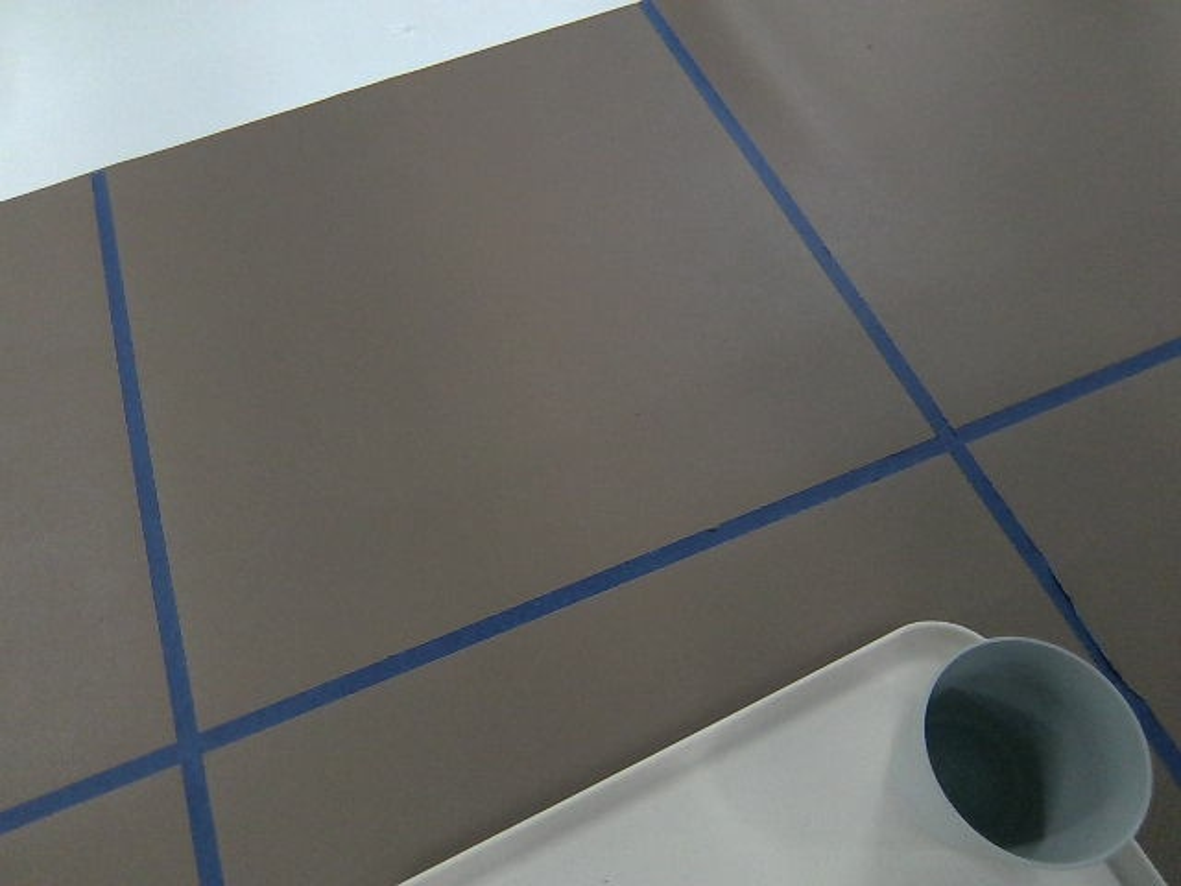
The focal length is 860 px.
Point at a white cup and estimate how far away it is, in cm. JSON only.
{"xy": [1023, 755], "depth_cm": 36.1}
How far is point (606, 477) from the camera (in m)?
0.447
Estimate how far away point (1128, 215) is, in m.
0.507
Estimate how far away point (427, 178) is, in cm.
55.2
